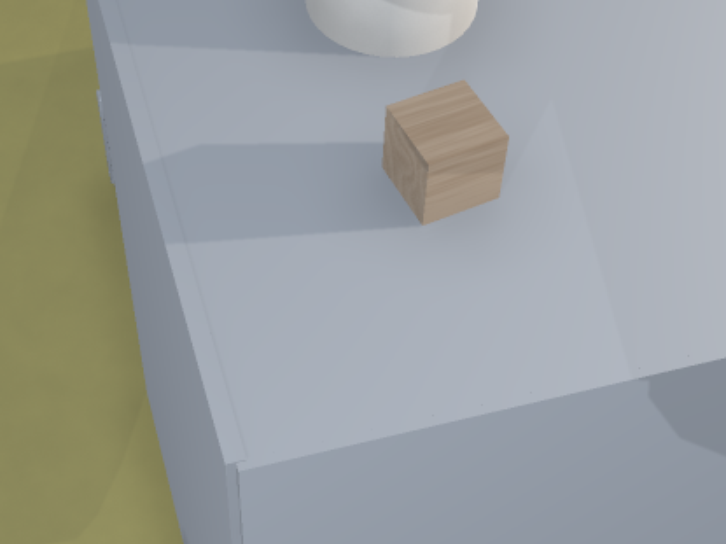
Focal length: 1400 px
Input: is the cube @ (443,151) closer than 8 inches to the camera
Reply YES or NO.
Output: NO
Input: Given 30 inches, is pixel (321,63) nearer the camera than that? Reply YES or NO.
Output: YES
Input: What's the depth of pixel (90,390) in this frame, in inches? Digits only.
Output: 38.5
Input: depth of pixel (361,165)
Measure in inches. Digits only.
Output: 21.8
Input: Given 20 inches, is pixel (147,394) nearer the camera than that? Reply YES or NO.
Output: NO
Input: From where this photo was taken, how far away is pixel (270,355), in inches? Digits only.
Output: 19.5
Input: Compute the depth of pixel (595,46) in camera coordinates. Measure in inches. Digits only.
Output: 23.7
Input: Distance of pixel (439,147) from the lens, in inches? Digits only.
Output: 20.3
